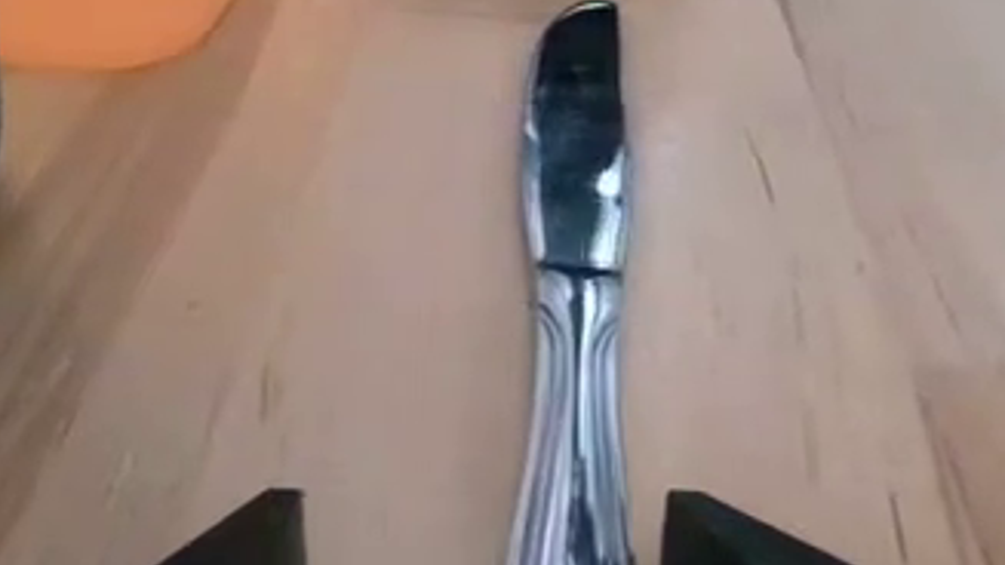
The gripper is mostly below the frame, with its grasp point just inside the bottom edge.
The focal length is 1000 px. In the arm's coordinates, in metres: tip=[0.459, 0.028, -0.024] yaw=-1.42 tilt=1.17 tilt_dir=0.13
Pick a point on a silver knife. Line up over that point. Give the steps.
Silver knife: pixel (573, 468)
Where the gripper would land: (487, 544)
Offset right in the picture ≈ 0.010 m
Offset up in the picture ≈ 0.009 m
Picture right, in the arm's axes = (cos(yaw), sin(yaw)) = (cos(-1.42), sin(-1.42)) = (0.150, -0.989)
Picture up, in the arm's axes = (-sin(yaw), cos(yaw)) = (0.989, 0.150)
Move = offset right × picture right + offset up × picture up = 0.010 × (0.150, -0.989) + 0.009 × (0.989, 0.150) = (0.010, -0.009) m
Goal = tip + move = (0.459, 0.028) + (0.010, -0.009) = (0.469, 0.019) m
Length of the move = √(0.010² + (-0.009)²) = 0.013 m
Lined up before the move (within 0.02 m)? 0.013 < 0.02, so yes
